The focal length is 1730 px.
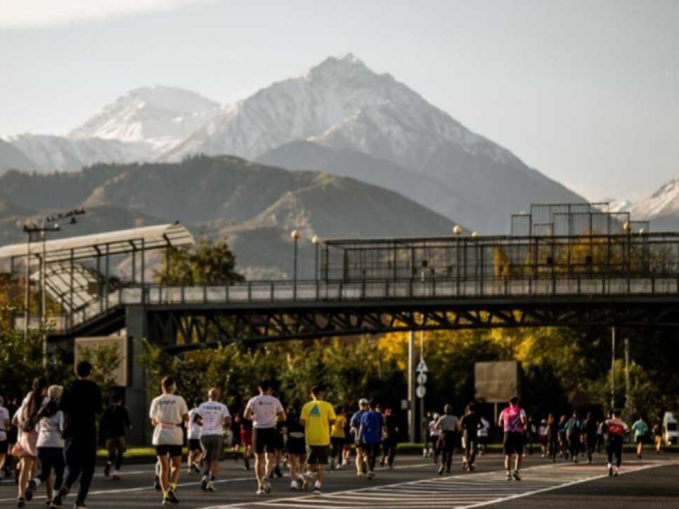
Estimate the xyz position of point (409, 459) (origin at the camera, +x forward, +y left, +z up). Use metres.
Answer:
(58.57, -2.39, -6.98)

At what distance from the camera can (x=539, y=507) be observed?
2632 centimetres

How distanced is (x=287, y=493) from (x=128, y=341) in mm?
42581

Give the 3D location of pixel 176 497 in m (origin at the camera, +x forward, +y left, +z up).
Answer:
(27.74, 2.61, -3.90)

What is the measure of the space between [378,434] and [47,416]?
16.2 meters

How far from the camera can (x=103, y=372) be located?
227 feet

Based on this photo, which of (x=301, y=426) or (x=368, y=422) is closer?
(x=301, y=426)

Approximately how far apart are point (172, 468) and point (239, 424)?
29.8 metres

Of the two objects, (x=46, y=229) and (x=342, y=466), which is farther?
(x=46, y=229)

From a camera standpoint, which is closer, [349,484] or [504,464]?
[349,484]

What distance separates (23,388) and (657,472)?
27.4 meters

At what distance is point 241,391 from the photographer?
242ft

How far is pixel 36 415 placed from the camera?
1038 inches

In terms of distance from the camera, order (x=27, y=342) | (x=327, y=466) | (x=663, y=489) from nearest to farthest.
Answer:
1. (x=663, y=489)
2. (x=327, y=466)
3. (x=27, y=342)

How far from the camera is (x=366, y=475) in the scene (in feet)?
131

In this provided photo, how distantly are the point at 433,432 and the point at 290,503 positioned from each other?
82.7 ft

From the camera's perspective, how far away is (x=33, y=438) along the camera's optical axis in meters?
26.9

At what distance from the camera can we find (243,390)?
7394cm

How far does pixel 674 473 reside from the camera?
44.6 m

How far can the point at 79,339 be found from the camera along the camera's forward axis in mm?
72789

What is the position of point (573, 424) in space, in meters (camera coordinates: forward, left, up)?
(59.58, -8.08, -5.90)

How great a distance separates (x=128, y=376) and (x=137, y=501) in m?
47.6

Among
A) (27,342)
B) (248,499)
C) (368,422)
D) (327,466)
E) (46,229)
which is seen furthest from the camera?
(46,229)
